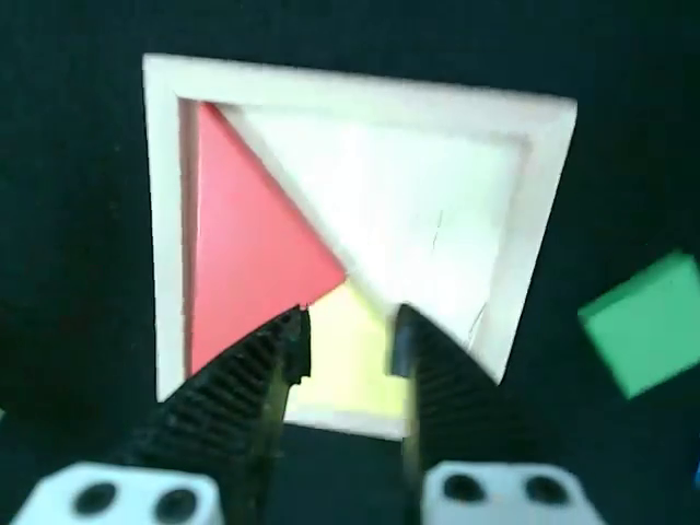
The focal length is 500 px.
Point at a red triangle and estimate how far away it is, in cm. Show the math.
Pixel: (246, 252)
Edge pixels: (190, 238), (319, 239)
Apparent span = sqrt((319 - 190)**2 + (239 - 238)**2) = 129 px
Physical span ~ 4.4 cm
Distance from the camera = focal length * physical span / apparent span = 500 * 4.4 / 129 = 17.1 cm
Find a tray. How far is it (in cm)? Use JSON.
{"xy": [164, 219], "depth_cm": 16.3}
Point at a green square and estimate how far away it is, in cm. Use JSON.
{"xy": [645, 323], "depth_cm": 16.3}
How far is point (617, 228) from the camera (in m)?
0.16
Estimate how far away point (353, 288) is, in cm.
17.2
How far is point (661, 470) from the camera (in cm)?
19.8
